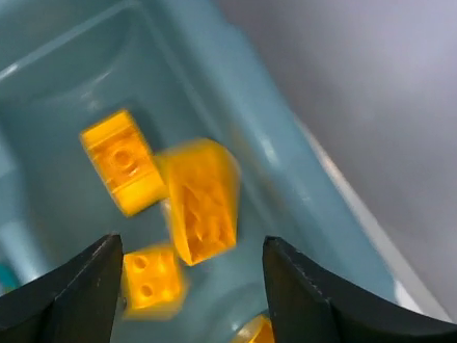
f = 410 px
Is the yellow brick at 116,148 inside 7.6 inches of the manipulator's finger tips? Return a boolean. True
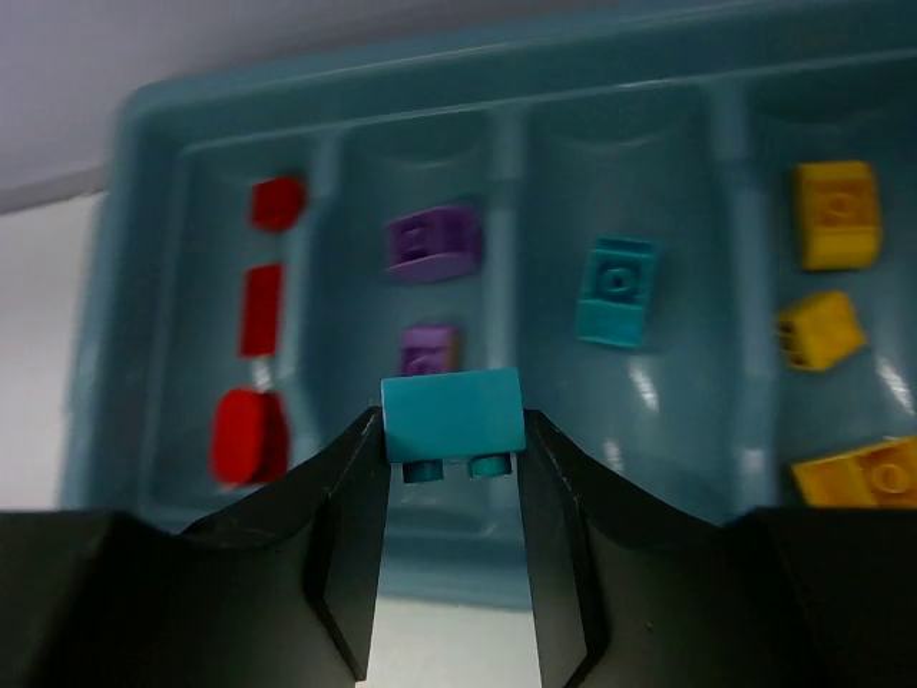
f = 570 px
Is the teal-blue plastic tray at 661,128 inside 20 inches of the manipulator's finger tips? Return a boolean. True
